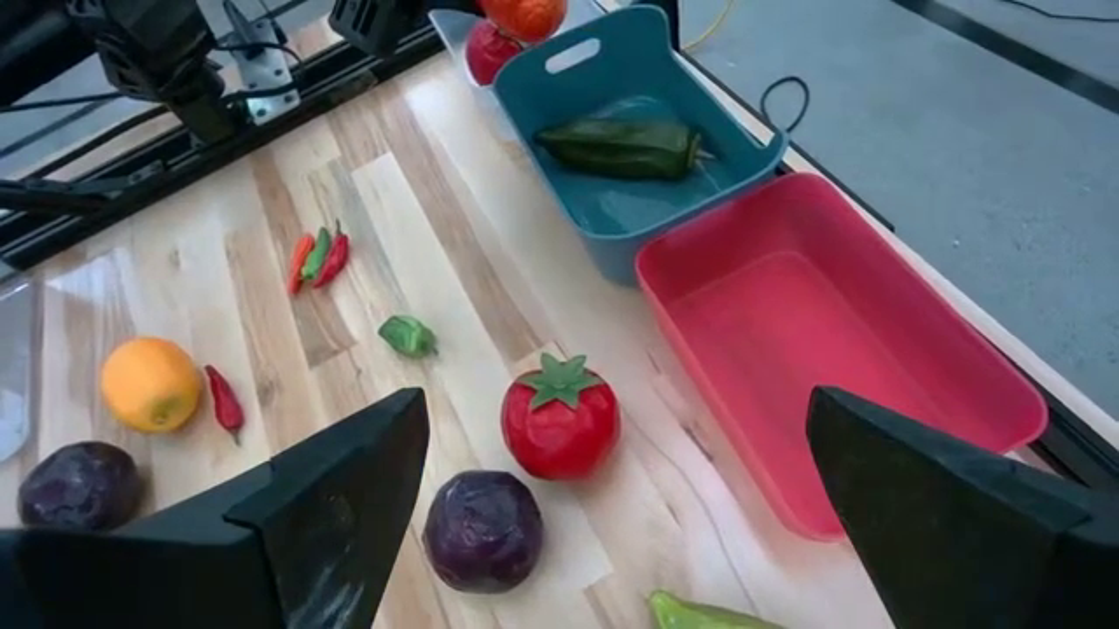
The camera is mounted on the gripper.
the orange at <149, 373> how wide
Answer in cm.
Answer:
about 7.1 centimeters
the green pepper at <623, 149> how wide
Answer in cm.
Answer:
about 4.2 centimeters
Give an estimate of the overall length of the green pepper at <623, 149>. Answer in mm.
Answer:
about 120 millimeters
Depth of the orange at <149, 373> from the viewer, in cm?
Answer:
about 39.6 centimeters
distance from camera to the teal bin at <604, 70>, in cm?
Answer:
about 46.6 centimeters
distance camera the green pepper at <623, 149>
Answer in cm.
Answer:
about 43.3 centimeters
